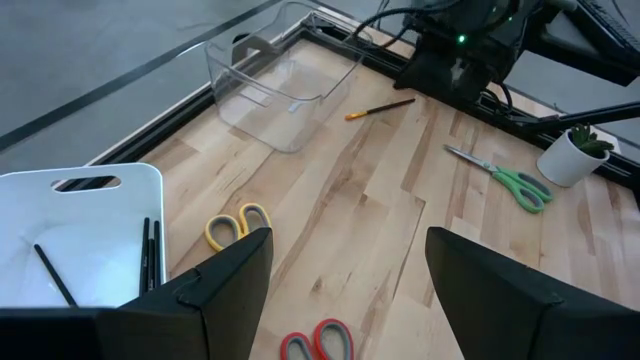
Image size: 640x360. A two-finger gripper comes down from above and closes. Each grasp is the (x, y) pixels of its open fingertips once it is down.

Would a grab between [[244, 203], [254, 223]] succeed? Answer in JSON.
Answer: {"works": false, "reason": "slips"}

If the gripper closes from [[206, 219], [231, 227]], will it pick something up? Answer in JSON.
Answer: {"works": false, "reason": "finger_hits_object"}

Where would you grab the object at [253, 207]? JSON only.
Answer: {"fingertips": [[232, 202], [253, 241]]}

